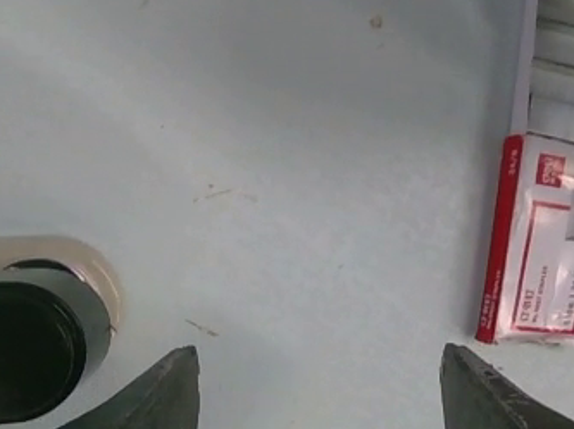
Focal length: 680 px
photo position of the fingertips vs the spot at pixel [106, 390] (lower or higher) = higher
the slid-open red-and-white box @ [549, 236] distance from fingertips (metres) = 0.104
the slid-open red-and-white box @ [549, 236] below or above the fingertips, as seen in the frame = above
